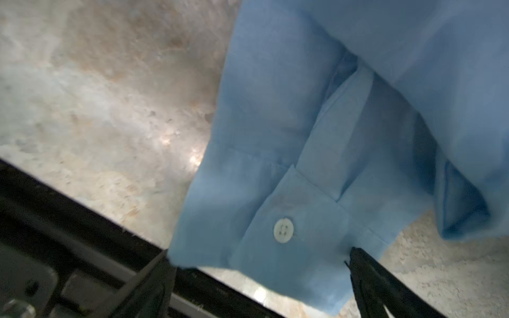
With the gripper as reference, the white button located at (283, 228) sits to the right.
